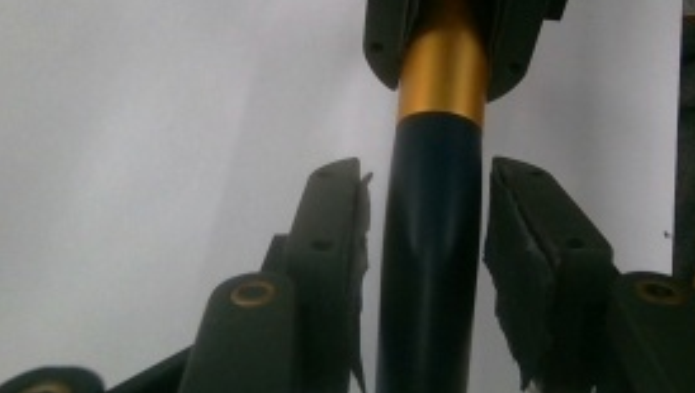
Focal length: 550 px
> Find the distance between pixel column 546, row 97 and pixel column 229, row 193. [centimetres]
approximately 10.8 cm
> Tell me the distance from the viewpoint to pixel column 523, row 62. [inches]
approximately 4.1 in
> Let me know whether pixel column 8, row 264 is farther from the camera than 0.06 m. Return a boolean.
true
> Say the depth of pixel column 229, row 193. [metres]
approximately 0.162 m
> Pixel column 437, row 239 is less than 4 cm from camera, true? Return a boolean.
false
